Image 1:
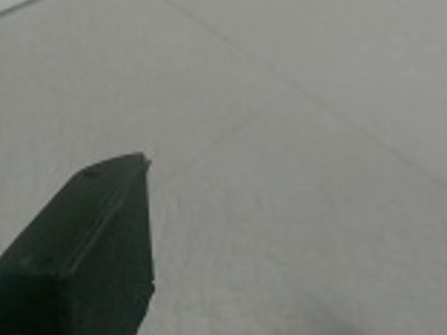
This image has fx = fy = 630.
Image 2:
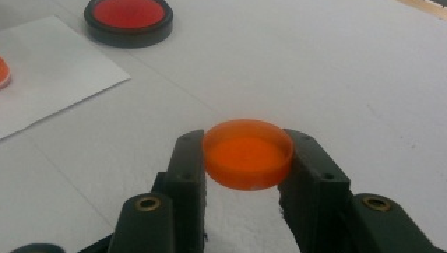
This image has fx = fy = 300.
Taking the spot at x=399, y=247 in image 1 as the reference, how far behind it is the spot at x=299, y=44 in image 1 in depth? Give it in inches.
1.9

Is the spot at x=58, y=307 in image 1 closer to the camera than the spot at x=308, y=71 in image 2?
yes

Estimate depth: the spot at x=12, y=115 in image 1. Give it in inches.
7.1

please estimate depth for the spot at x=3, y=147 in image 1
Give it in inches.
6.8

